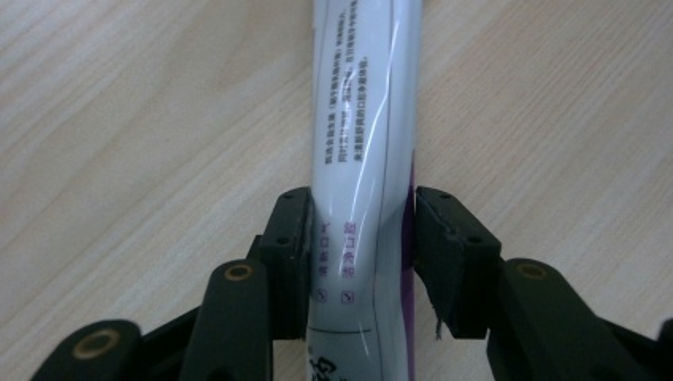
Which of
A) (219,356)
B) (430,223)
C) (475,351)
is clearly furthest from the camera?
(475,351)

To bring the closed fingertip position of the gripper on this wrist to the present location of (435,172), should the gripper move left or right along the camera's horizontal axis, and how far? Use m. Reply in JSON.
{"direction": "right", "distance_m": 0.026}

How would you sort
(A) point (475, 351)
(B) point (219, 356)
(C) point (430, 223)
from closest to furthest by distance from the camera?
(B) point (219, 356) < (C) point (430, 223) < (A) point (475, 351)

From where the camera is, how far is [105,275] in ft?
0.38

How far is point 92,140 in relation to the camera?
12.2 centimetres

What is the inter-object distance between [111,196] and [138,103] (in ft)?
0.11

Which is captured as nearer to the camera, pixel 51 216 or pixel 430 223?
pixel 430 223

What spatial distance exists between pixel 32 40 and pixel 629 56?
225mm

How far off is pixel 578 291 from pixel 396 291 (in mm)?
75

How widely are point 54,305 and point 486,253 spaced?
0.442ft

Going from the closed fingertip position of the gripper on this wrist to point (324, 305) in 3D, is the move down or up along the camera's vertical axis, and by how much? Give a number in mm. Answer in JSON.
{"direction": "down", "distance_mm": 21}

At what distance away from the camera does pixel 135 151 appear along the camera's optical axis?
12.2 centimetres

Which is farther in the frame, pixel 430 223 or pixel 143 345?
pixel 430 223

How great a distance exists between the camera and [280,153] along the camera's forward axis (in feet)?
0.40

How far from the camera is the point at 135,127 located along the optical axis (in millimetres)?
123

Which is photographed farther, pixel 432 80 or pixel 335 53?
pixel 432 80

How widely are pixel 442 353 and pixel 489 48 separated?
0.367 feet

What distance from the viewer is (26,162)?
121mm

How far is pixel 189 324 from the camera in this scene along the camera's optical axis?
2.49 inches

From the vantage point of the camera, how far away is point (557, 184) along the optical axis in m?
0.12

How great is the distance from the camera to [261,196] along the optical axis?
120 mm

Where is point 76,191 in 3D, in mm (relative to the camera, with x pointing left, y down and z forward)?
(91, 0, 120)

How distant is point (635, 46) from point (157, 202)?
0.19m

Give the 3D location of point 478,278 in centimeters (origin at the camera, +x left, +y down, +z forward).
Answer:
(-2.8, 1.8, 6.9)

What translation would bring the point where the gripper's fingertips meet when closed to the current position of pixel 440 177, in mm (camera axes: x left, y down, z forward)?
(-27, -12, 9)

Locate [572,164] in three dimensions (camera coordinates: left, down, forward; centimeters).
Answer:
(-8.5, -1.0, 12.4)

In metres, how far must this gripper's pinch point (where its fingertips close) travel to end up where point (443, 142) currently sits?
0.04
